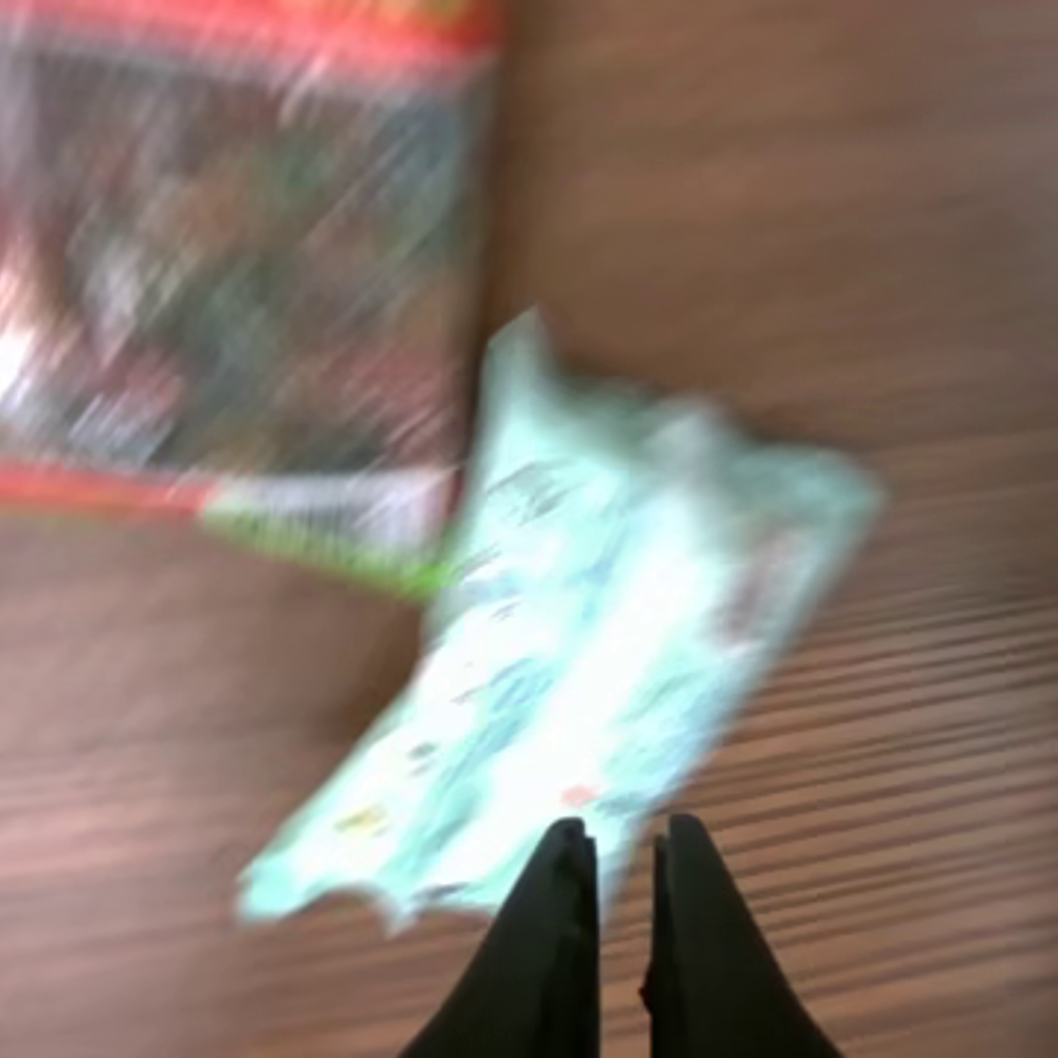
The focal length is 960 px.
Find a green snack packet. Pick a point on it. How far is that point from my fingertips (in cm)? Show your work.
Where the fingertips would meet: at (621, 868), depth ≈ 9.5 cm
Green snack packet: at (659, 533), depth ≈ 19.4 cm
Forward = object depth − fingertip depth = 19.4 − 9.5 = 9.9 cm
Right of the fingertips ≈ 0.7 cm
Down from the fingertips ≈ -3.3 cm
Total distance = √(forward² + right² + down²) = √(9.9² + 0.7² + (-3.3)²) = 10.5 cm
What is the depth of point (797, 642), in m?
0.226
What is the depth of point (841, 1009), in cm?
27.7
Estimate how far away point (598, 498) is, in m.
0.192
